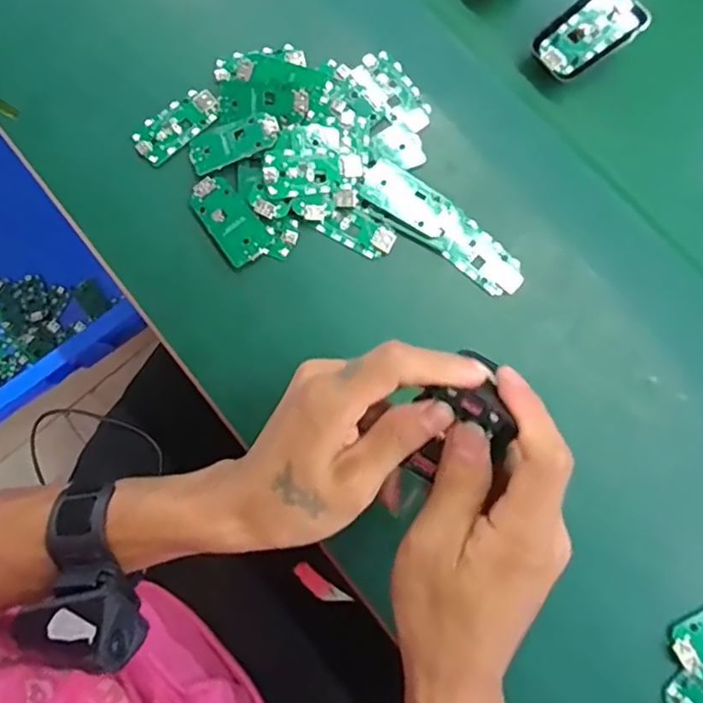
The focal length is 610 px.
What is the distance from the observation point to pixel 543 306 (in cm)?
42.2

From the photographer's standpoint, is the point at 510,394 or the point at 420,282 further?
the point at 420,282

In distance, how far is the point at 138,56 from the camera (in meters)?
0.410

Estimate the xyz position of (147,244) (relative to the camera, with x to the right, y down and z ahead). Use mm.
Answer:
(-138, -73, 388)

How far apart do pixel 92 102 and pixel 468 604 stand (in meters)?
0.390

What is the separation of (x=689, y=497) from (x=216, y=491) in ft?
0.962

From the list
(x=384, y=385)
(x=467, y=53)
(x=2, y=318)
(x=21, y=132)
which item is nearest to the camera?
(x=384, y=385)

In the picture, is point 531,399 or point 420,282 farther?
point 420,282

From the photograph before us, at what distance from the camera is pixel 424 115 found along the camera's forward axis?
1.348ft

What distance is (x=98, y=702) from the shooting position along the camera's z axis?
401 mm

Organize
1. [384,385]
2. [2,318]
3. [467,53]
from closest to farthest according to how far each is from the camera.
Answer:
[384,385]
[467,53]
[2,318]

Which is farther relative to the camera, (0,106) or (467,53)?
(467,53)

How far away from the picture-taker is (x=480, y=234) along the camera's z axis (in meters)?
0.412

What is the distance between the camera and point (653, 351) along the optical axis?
428mm

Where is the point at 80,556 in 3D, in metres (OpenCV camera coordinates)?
(-0.145, 0.105, 0.328)

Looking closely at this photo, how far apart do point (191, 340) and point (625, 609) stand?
312 mm

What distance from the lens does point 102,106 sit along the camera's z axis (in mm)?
404

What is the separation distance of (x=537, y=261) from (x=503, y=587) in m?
0.217

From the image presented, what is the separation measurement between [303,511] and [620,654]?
24.0 cm

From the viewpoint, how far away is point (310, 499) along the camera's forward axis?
0.296m

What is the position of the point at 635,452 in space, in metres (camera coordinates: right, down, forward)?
(0.174, 0.057, 0.426)

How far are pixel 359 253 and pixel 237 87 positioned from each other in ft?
0.480

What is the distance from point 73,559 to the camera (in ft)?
1.084
